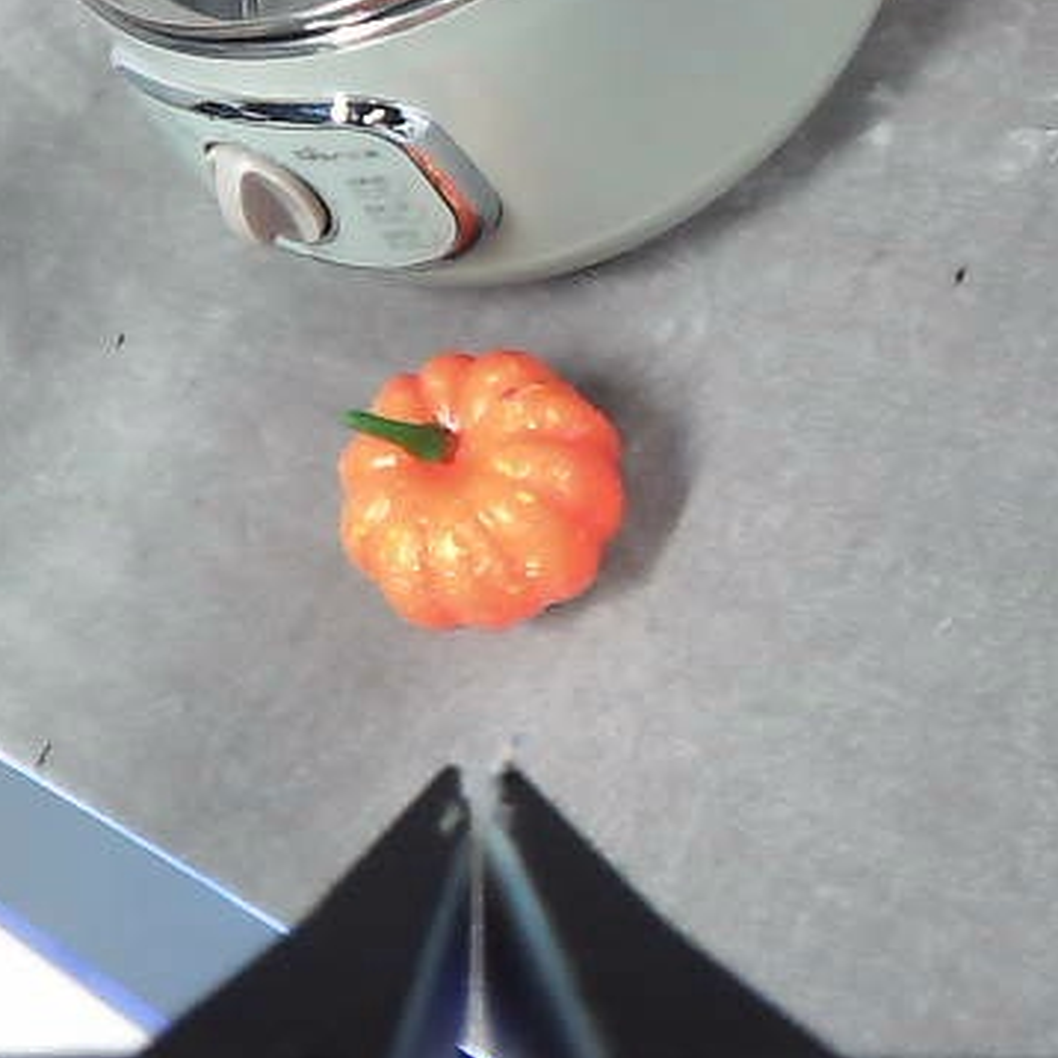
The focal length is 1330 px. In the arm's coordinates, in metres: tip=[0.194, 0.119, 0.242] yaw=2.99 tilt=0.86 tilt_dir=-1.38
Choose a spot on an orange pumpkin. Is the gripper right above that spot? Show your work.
Orange pumpkin: at (486, 495)
Where the gripper would land: (808, 1015)
Error right in the image ~ -0.066 m
Error up in the image ~ 0.130 m
Image right, in the arm's axes = (cos(yaw), sin(yaw)) = (cos(2.99), sin(2.99)) = (-0.989, 0.151)
Image up, in the arm's axes = (-sin(yaw), cos(yaw)) = (-0.151, -0.989)
Move = error right * image right + error up * image up = -0.066 * (-0.989, 0.151) + 0.130 * (-0.151, -0.989) = (0.046, -0.139) m
Goal = tip + move = (0.194, 0.119) + (0.046, -0.139) = (0.240, -0.020) m
Distance to move = sqrt(0.046**2 + (-0.139)**2) = 0.146 m
Lined up (within 0.02 m)? 0.146 >= 0.02, so no
